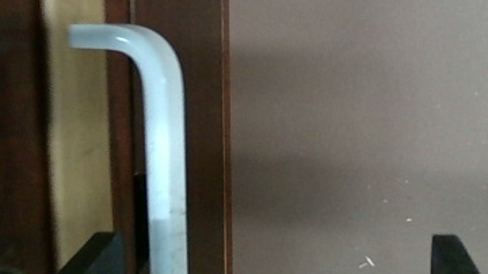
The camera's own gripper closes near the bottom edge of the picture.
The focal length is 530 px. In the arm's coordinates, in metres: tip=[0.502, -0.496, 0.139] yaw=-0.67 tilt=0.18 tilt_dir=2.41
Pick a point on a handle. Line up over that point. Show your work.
Handle: pixel (156, 60)
Going straight down, the gripper lands at: (336, 150)
Error right in the picture ≈ -0.029 m
Error up in the picture ≈ 0.065 m
Picture right, in the arm's axes = (cos(yaw), sin(yaw)) = (cos(-0.67), sin(-0.67)) = (0.784, -0.621)
Picture up, in the arm's axes = (-sin(yaw), cos(yaw)) = (0.621, 0.784)
Move = error right × picture right + error up × picture up = -0.029 × (0.784, -0.621) + 0.065 × (0.621, 0.784) = (0.018, 0.069) m
Goal = tip + move = (0.502, -0.496) + (0.018, 0.069) = (0.520, -0.427) m
Distance to move = √(0.018² + 0.069²) = 0.071 m
Lined up to begin with (within 0.02 m)? 0.071 ≥ 0.02, so no
